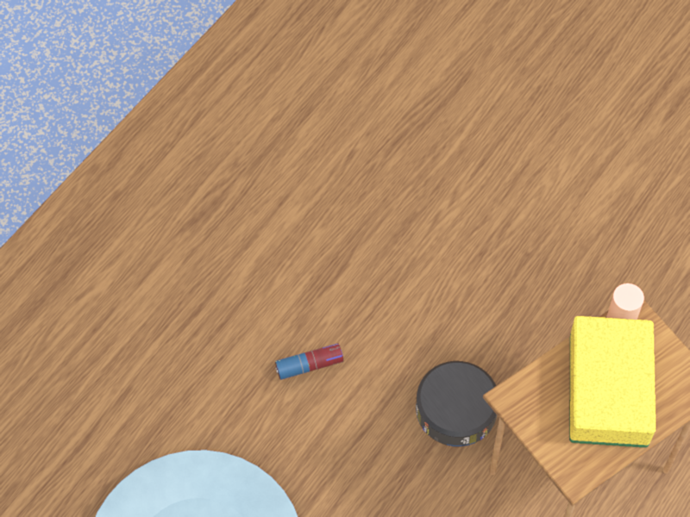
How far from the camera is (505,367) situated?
1.62 metres

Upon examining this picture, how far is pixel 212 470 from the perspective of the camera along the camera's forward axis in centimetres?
156.1

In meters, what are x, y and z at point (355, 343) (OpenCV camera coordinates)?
(0.012, 0.091, 1.641)

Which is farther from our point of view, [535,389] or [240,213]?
[240,213]

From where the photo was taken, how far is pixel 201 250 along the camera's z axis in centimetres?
169.7

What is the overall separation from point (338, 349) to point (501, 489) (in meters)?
0.22

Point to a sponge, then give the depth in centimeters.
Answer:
(611,382), 135.5 centimeters

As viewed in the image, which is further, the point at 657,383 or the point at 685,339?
the point at 685,339

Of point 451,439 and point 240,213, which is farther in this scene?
point 240,213

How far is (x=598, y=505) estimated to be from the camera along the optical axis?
1.55 metres

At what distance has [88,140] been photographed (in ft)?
8.97

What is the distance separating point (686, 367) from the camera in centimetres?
140.3

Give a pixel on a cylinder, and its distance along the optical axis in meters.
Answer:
[626, 302], 1.384 meters

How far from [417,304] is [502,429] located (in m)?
0.24

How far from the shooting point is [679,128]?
176.4 cm

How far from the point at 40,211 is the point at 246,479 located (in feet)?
1.33

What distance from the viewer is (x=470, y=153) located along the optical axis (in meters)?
1.75

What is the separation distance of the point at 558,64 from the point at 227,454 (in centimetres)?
61.9

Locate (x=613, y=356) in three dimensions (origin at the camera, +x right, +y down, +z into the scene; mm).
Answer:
(239, 87, 1367)
